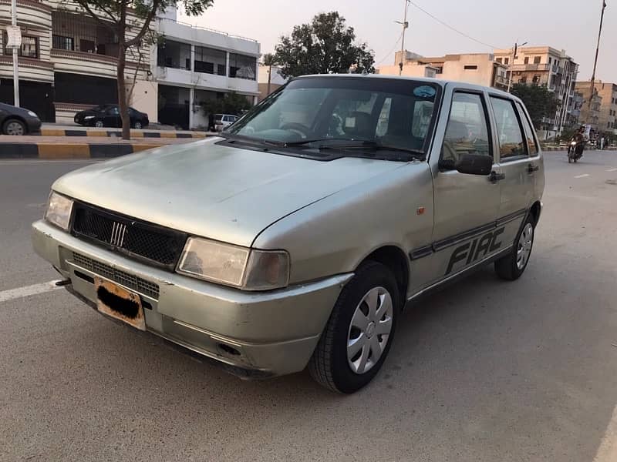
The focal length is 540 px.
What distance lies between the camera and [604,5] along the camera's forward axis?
51.3 metres

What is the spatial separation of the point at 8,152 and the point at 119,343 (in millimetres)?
10021

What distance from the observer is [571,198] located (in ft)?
38.0

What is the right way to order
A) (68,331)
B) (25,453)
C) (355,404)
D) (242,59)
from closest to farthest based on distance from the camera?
(25,453) < (355,404) < (68,331) < (242,59)

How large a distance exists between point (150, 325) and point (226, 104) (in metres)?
41.1

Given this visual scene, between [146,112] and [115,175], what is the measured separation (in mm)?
38374

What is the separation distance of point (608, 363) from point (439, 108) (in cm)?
203

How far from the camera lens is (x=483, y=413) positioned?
282cm

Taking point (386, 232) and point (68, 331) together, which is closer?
point (386, 232)

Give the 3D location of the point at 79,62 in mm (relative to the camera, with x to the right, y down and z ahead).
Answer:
(-14320, -10518, 33688)

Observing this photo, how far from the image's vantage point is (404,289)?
3.13 metres

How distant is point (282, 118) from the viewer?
3787 mm

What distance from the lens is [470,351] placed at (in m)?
3.55

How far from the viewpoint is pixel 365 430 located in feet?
8.42

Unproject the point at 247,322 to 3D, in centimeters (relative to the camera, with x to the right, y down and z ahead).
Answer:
(-25, 37, 220)

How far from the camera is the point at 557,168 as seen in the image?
2073cm

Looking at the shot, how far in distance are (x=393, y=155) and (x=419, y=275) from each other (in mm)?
729

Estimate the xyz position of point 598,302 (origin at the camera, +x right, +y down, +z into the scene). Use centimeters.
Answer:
(257, 64, 479)

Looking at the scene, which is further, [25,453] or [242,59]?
[242,59]

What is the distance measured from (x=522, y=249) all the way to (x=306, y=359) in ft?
11.0

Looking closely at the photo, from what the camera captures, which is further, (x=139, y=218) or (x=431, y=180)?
(x=431, y=180)

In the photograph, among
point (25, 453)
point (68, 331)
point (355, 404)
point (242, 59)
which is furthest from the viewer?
point (242, 59)

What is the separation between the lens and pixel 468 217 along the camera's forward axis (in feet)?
11.9
